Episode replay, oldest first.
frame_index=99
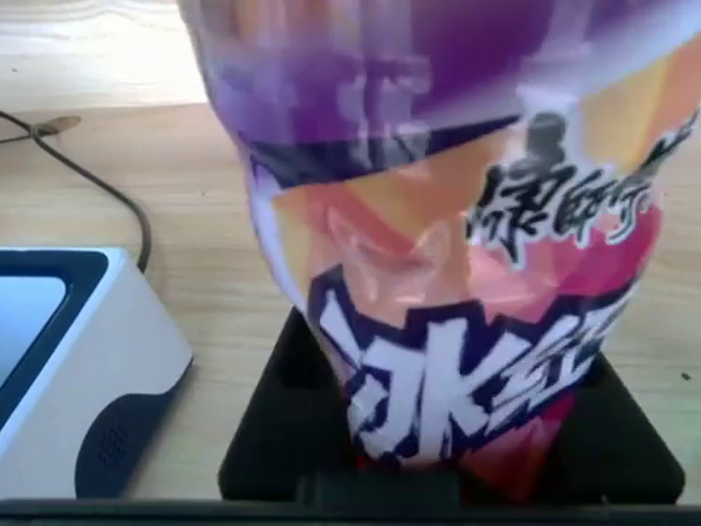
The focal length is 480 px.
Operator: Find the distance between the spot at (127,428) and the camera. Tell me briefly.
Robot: Around 17.3 cm.
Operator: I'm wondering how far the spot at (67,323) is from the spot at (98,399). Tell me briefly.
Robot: Roughly 2.6 cm in a straight line.
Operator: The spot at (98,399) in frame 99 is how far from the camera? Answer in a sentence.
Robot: I'd say 16.0 cm.
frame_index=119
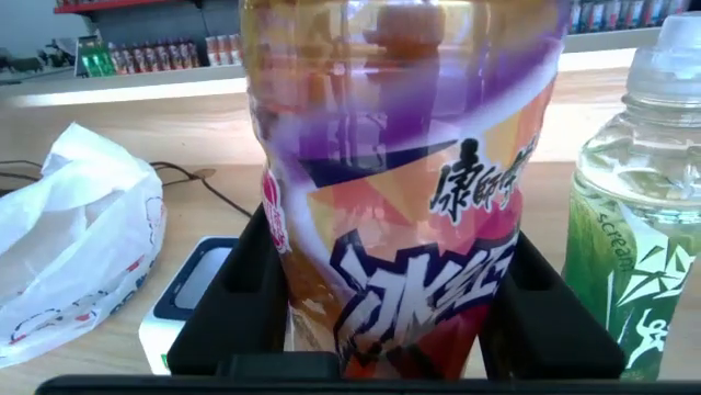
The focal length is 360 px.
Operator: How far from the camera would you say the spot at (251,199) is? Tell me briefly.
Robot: About 53.8 cm.
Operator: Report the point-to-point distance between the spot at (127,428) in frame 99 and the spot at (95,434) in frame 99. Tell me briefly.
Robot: 1.6 cm
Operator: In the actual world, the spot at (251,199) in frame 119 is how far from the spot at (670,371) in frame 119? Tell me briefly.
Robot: roughly 48.5 cm
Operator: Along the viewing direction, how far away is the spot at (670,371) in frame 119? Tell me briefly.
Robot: Approximately 24.8 cm.
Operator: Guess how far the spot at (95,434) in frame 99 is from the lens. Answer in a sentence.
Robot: It's roughly 15.9 cm from the lens.
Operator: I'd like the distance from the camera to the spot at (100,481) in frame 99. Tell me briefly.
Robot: Somewhere near 16.2 cm.
